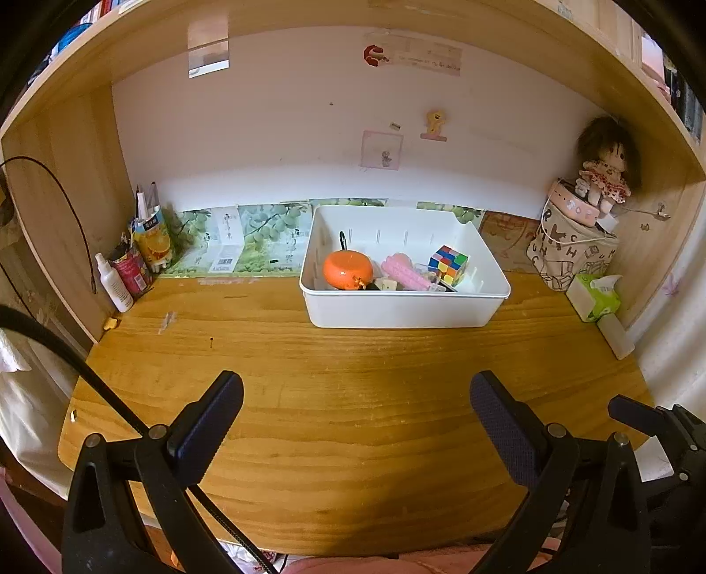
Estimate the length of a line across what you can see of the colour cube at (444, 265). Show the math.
Real span ~ 6.3 cm
Edges: (430, 257), (462, 275)
Apparent span = sqrt((462 - 430)**2 + (275 - 257)**2) = 37 px
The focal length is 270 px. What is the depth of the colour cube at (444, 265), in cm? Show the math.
Depth = focal length * real span / apparent span = 270 * 6.3 / 37 = 46.0 cm
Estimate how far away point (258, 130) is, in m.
0.389
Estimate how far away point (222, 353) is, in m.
0.361
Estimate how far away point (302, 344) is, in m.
0.381
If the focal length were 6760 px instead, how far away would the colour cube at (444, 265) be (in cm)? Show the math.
Depth = focal length * real span / apparent span = 6760 * 6.3 / 37 = 1151.0 cm
